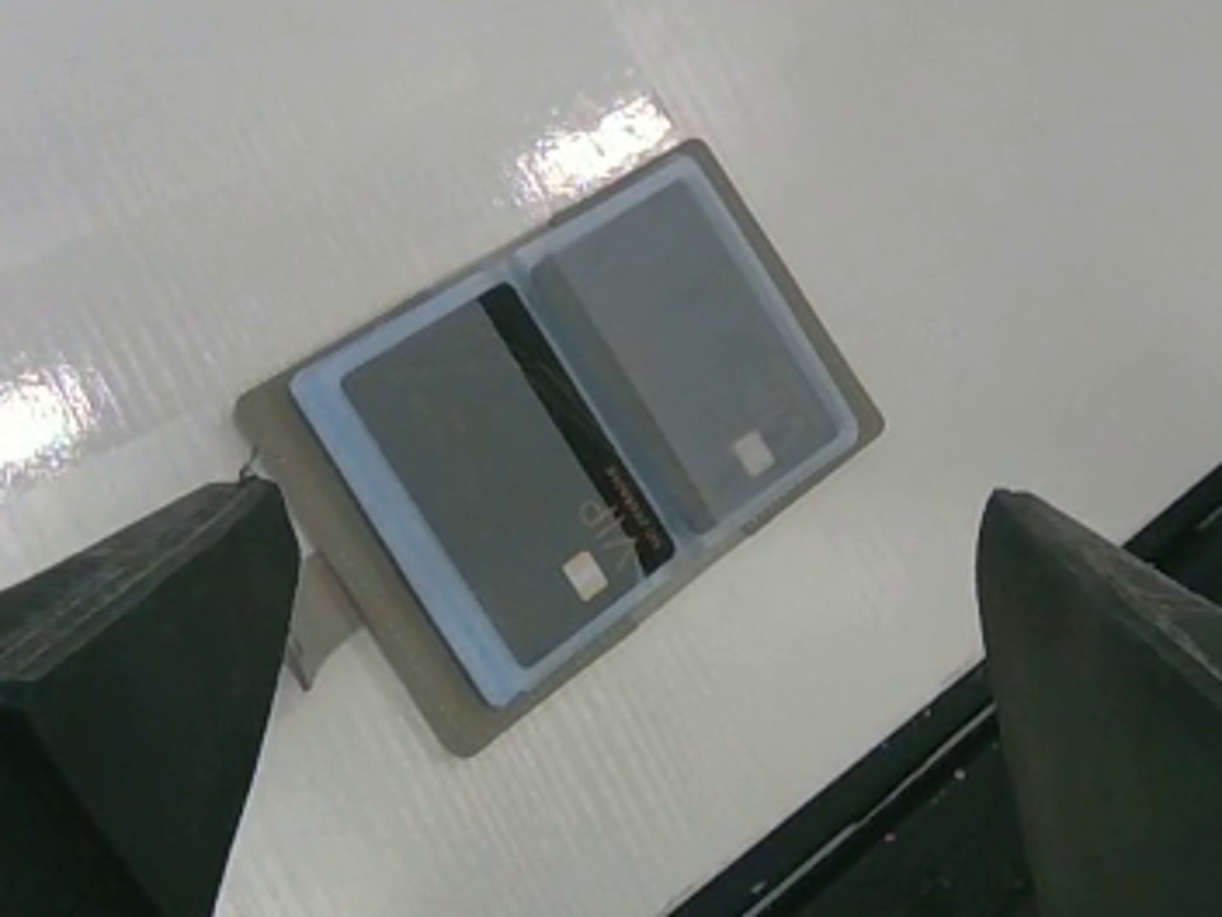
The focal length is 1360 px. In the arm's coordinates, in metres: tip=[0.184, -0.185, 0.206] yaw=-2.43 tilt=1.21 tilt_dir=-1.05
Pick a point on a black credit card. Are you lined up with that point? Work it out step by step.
Black credit card: pixel (532, 501)
Where the gripper would land if lowered straight down: (282, 621)
Gap right in the picture ≈ 0.058 m
Gap up in the picture ≈ 0.032 m
Picture right, in the arm's axes = (cos(yaw), sin(yaw)) = (cos(-2.43), sin(-2.43)) = (-0.757, -0.653)
Picture up, in the arm's axes = (-sin(yaw), cos(yaw)) = (0.653, -0.757)
Move = gap right * picture right + gap up * picture up = 0.058 * (-0.757, -0.653) + 0.032 * (0.653, -0.757) = (-0.023, -0.062) m
Goal = tip + move = (0.184, -0.185) + (-0.023, -0.062) = (0.161, -0.247) m
Length of the move = sqrt((-0.023)^2 + (-0.062)^2) = 0.066 m
Lined up (within 0.02 m)? 0.066 >= 0.02, so no
